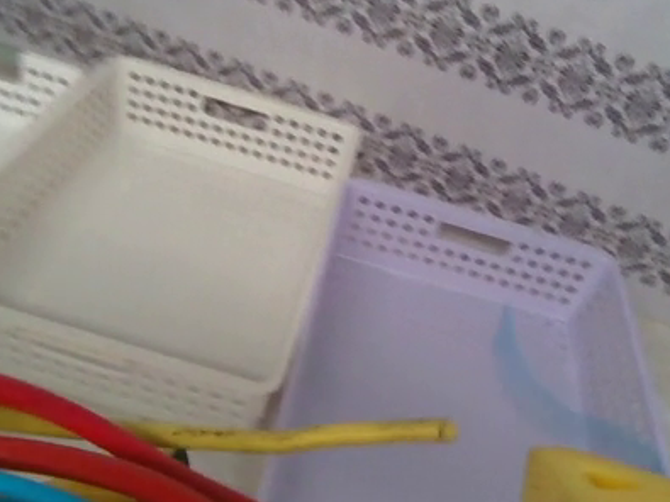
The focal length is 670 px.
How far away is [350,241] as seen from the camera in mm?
611

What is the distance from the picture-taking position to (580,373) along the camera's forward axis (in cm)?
57.4

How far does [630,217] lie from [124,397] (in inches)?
18.35

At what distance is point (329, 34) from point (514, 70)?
17.1cm

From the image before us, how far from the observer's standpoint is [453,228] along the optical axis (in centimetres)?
58.9

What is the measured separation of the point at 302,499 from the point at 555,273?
12.11 inches

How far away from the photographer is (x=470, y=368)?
0.557m

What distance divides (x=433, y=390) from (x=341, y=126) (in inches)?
10.57

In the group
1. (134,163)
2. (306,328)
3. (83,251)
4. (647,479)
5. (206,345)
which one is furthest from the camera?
(134,163)

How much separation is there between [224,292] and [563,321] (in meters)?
0.314

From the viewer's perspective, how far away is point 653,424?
0.451 m

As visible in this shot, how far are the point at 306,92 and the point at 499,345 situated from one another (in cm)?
30.1

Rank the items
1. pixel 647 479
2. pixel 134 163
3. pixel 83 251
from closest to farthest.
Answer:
pixel 647 479, pixel 83 251, pixel 134 163

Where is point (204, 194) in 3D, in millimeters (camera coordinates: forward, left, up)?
(648, 126, 55)

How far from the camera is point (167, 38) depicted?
0.665 m

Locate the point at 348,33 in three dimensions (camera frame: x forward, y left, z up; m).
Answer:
(0.602, -0.013, 0.199)

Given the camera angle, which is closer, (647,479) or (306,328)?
(647,479)

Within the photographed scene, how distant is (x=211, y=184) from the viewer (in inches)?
26.01

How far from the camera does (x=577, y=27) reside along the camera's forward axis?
1.754 ft

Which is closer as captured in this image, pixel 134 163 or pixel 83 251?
pixel 83 251

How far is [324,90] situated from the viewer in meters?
0.643

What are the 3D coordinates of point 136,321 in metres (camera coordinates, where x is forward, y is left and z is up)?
(0.519, 0.152, -0.054)

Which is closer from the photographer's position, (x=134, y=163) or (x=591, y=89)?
(x=591, y=89)
